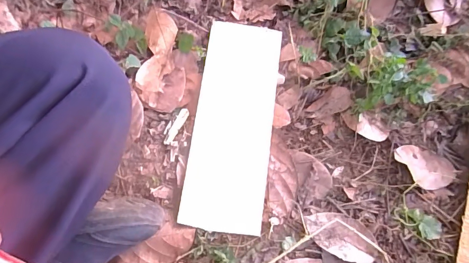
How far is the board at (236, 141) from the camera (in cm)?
50.7
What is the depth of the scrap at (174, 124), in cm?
50.7
